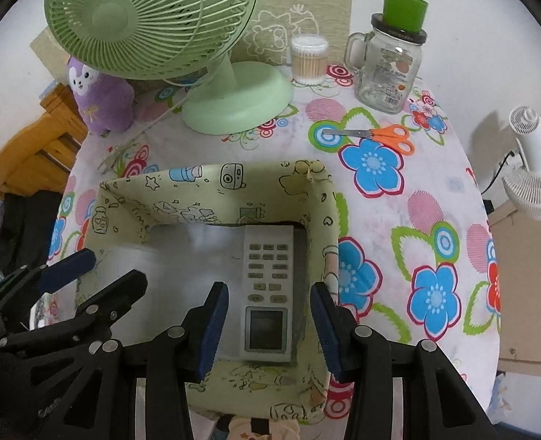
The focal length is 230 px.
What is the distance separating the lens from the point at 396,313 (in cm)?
18.6

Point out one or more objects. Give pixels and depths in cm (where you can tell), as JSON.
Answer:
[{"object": "pale green fabric storage box", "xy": [211, 180], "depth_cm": 15.2}, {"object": "green desk fan", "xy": [182, 52], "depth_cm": 14.4}, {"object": "white fan", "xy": [536, 163]}, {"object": "purple plush toy", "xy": [99, 97], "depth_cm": 25.6}, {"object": "frosted clear case", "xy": [182, 259]}, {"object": "white remote control", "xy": [268, 292], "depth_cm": 18.2}]

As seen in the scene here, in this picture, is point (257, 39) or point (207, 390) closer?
point (207, 390)

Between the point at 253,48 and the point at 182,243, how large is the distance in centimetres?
34.2

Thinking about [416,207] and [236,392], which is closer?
[236,392]

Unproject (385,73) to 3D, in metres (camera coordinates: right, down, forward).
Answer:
(0.145, -0.187, 0.216)

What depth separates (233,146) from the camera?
27.8 cm

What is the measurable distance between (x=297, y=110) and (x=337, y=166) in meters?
0.11

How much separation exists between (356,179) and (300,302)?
0.488ft

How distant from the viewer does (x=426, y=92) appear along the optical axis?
0.968ft

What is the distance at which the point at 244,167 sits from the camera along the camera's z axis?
0.475 feet

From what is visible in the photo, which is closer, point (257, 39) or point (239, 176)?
point (239, 176)

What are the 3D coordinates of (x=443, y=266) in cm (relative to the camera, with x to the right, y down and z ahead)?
(19.2, 4.8, 19.5)

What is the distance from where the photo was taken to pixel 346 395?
162 millimetres

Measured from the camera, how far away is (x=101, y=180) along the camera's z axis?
0.966ft

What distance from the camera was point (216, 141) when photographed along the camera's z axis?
28.6cm

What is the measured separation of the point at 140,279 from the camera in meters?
0.12
